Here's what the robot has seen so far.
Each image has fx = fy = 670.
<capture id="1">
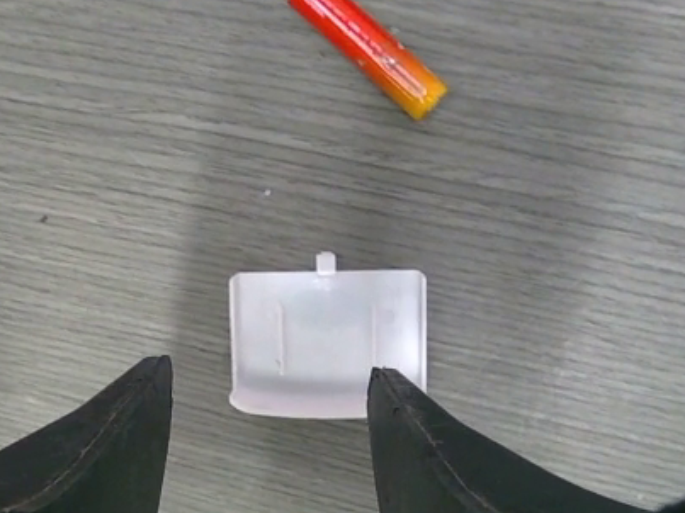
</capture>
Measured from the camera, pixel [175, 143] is 6.6 in away.
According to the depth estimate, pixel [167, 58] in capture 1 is 6.5 in from the camera.
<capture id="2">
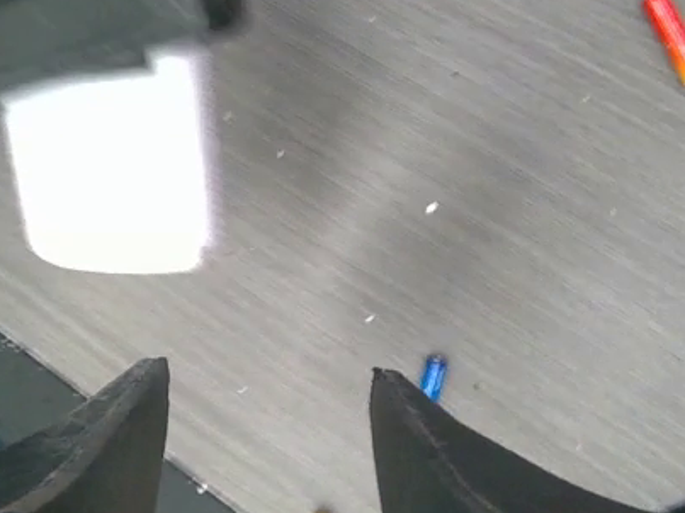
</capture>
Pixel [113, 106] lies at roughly 6.4 in from the camera.
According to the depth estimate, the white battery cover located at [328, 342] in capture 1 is 6.5 in from the camera.
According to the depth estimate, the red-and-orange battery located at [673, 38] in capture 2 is 12.0 in from the camera.
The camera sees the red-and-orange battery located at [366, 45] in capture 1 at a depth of 6.1 in.
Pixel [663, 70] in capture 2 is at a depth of 12.4 in.
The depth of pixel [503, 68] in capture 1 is 6.4 in.
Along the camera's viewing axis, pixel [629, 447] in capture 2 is 12.6 in out.
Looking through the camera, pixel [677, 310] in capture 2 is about 12.4 in away.
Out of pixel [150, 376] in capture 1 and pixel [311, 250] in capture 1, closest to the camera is pixel [150, 376] in capture 1.
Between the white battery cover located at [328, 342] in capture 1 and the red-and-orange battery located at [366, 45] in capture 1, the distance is 2.8 in.
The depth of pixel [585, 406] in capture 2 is 12.7 in.
